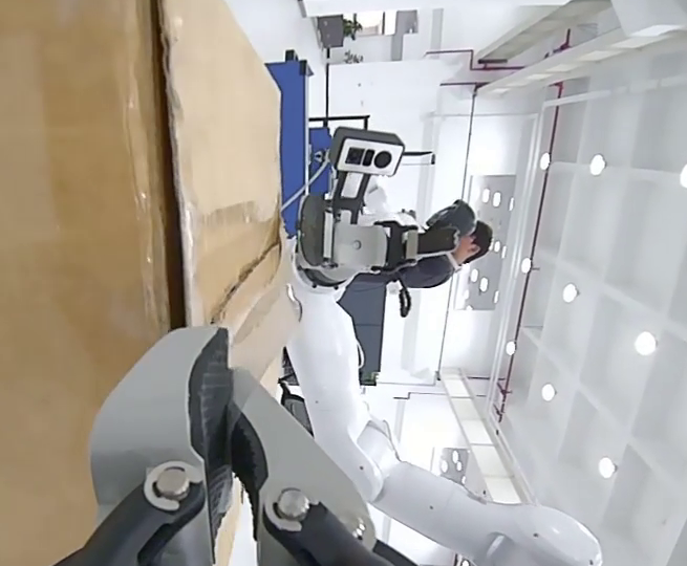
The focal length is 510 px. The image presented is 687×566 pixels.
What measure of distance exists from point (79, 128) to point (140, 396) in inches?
2.97

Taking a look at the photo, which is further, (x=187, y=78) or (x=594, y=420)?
(x=594, y=420)

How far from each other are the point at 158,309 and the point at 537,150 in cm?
932.3

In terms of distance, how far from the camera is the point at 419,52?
9.062 meters

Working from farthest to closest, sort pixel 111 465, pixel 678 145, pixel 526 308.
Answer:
pixel 526 308 → pixel 678 145 → pixel 111 465

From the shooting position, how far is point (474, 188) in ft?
28.762

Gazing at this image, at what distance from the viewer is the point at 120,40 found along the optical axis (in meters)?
0.122

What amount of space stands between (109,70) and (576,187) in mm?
8828

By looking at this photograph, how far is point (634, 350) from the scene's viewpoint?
6.880m

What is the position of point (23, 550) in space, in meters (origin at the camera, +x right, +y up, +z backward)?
(-0.116, -0.097, -0.152)

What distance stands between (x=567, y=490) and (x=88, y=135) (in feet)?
28.438

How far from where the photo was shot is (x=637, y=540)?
6422 mm

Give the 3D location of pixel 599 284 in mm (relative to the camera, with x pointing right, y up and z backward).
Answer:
(3365, -58, -7530)

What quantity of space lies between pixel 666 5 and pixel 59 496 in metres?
8.433

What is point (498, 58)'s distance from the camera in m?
9.393

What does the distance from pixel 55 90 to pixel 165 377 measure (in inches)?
3.20

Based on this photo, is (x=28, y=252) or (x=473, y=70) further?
(x=473, y=70)

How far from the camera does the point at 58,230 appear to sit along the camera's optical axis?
0.130 metres

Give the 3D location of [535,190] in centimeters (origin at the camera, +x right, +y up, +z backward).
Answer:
(289.6, 137.8, -880.0)

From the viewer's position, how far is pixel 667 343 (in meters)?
6.444

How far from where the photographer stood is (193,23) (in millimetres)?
153

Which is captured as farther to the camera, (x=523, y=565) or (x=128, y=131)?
(x=523, y=565)

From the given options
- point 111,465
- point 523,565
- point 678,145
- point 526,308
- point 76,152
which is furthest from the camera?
point 526,308
